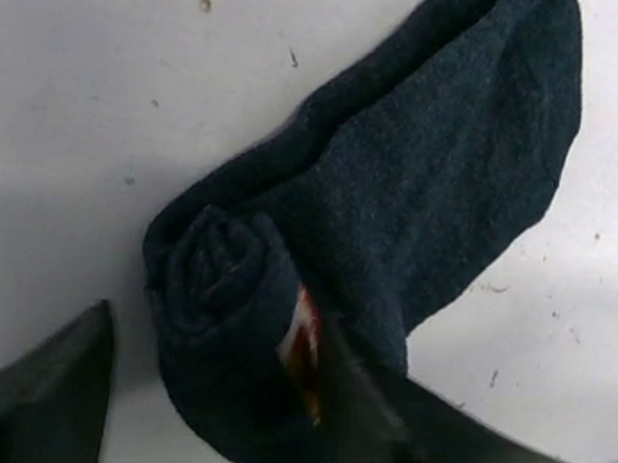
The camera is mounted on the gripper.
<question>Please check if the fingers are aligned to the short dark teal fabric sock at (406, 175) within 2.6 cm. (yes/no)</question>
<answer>no</answer>
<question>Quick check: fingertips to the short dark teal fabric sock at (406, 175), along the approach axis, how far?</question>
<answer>4.4 cm</answer>
